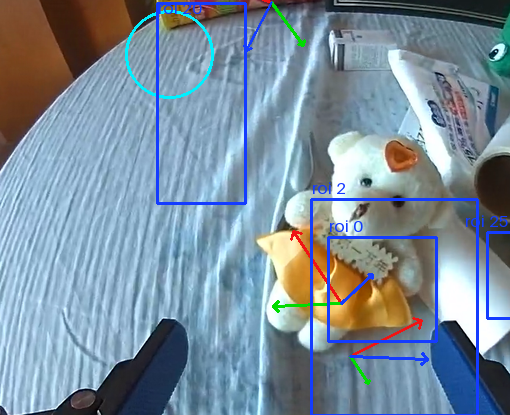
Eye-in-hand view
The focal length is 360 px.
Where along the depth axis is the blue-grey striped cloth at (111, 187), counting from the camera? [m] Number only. 0.278
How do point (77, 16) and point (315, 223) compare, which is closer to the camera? point (315, 223)
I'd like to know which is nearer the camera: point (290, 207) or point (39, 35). point (290, 207)
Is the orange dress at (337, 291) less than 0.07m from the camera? Nope
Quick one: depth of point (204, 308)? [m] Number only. 0.207
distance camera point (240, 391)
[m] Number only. 0.175
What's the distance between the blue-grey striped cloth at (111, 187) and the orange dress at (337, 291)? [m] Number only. 0.201
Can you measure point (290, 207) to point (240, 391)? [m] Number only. 0.100
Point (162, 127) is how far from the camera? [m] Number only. 0.310
